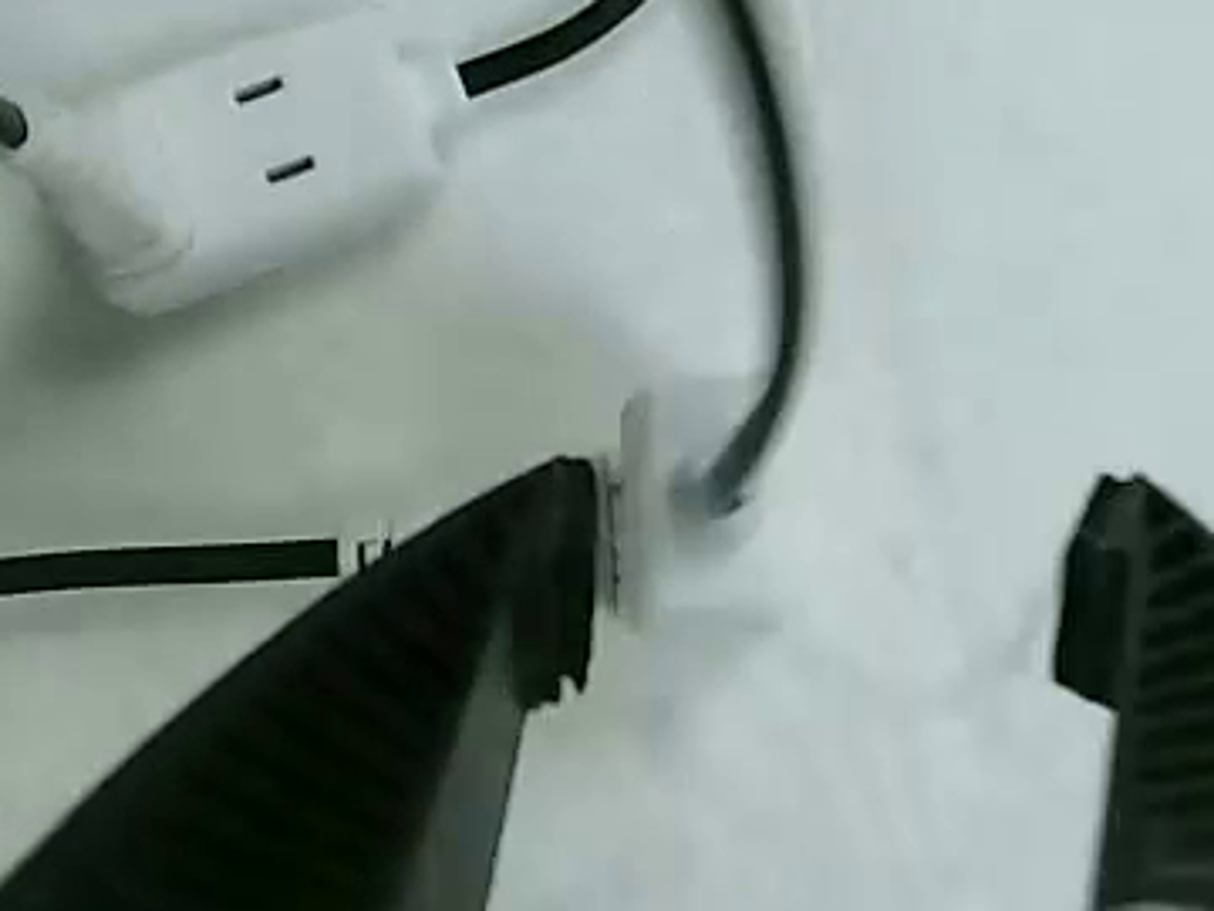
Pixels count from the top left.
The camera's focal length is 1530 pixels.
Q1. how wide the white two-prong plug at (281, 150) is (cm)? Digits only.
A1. 2.8

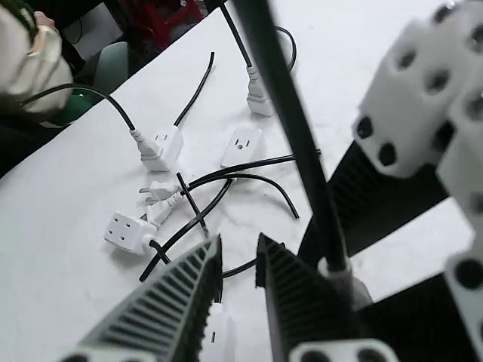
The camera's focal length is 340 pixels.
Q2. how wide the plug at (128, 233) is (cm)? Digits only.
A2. 2.6

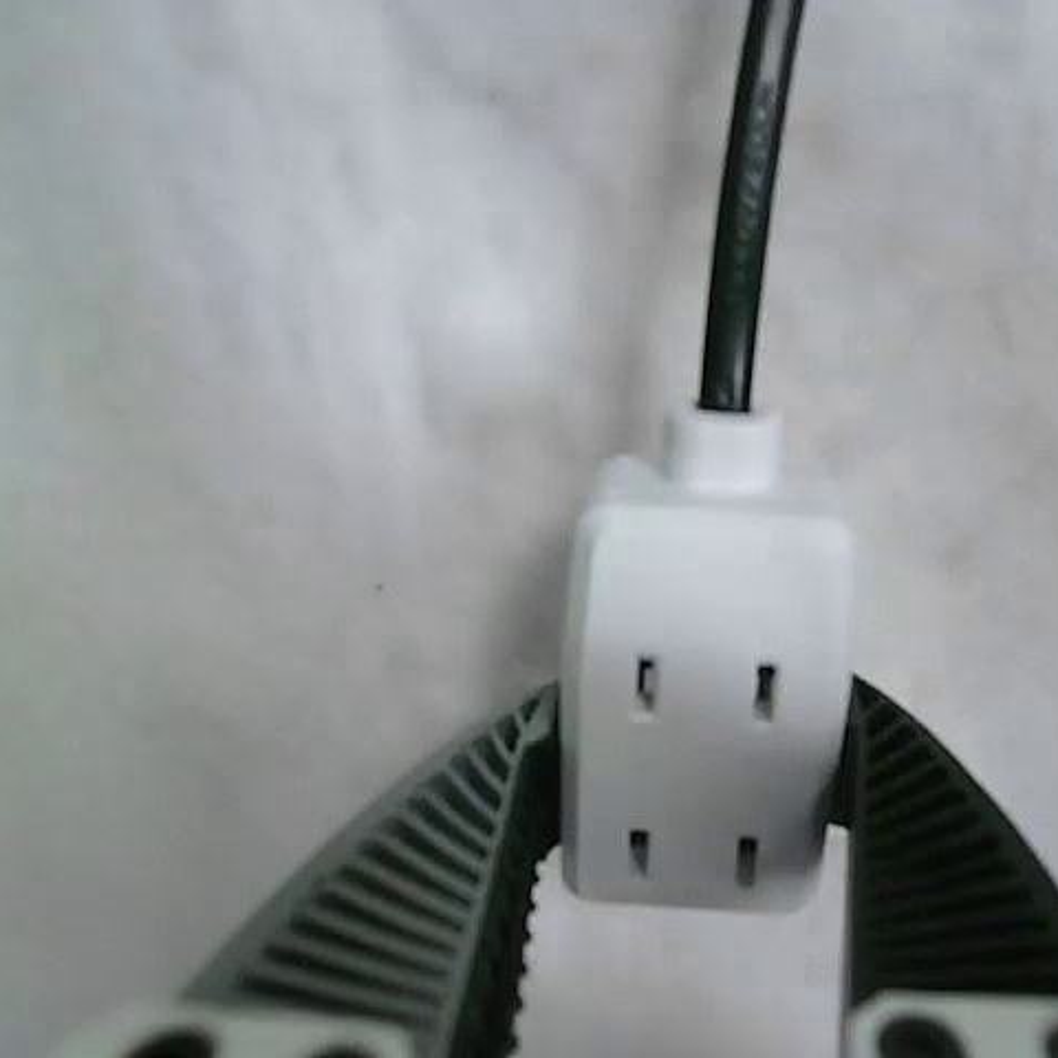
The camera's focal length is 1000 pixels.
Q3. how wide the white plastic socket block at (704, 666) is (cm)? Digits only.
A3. 2.8

